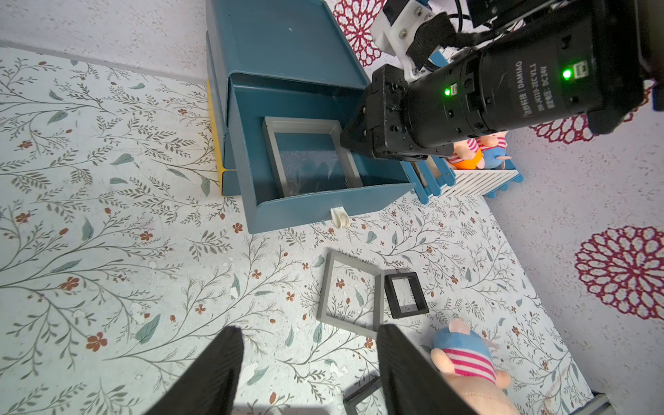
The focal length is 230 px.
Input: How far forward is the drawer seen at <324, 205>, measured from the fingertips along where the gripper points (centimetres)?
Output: Around 14.0 cm.
